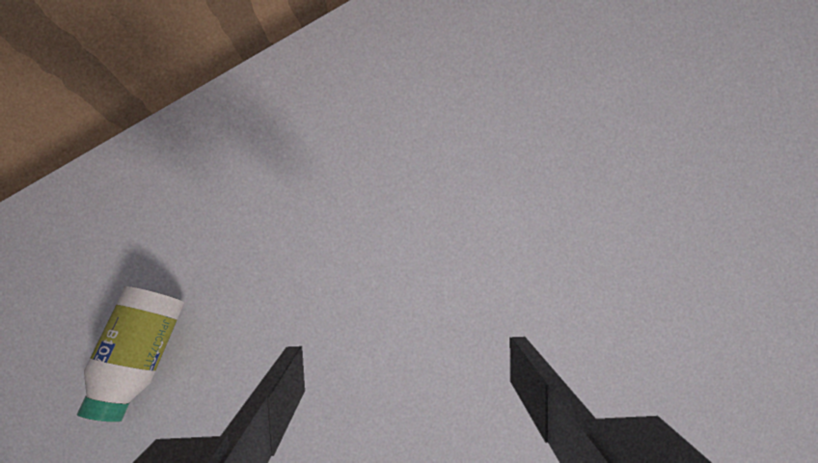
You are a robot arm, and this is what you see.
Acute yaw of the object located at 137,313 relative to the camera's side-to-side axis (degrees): 78
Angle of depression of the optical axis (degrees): 65
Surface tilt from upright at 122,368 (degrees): 46
